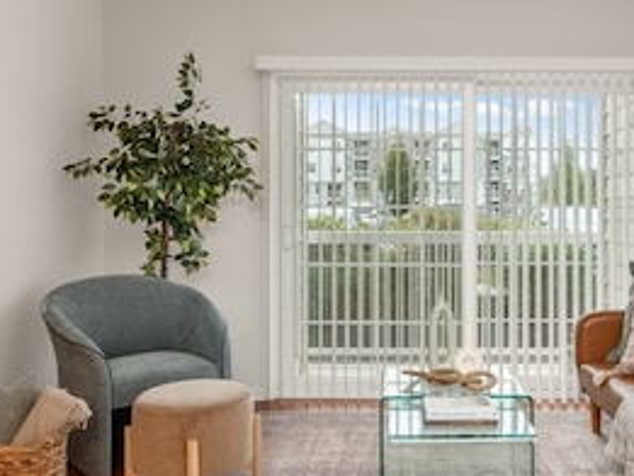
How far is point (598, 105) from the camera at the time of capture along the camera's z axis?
5.25 meters

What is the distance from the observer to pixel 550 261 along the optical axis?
5263mm

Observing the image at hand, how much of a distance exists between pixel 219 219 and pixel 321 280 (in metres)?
0.77

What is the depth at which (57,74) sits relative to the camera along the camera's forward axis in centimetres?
471

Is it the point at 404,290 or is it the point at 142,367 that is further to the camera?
the point at 404,290

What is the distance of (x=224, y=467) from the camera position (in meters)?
3.41

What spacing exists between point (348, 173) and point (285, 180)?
1.34 ft

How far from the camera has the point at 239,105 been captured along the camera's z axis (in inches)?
210

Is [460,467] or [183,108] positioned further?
[183,108]

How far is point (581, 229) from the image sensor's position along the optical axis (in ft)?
17.2

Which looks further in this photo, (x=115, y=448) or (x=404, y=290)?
(x=404, y=290)

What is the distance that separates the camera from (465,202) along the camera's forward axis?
17.3 feet

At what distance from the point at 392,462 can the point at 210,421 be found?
3.45 ft

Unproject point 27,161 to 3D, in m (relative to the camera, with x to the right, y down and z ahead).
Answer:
(-1.51, -0.40, 4.35)

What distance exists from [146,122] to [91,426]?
6.15ft

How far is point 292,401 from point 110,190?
1.77 m

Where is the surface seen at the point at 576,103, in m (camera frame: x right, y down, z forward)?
(1.67, -0.87, 5.25)

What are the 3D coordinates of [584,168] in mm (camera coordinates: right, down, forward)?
(1716, -444, 5240)

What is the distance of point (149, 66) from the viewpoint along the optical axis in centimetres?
538

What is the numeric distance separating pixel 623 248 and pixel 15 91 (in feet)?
12.2

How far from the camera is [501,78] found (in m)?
5.24
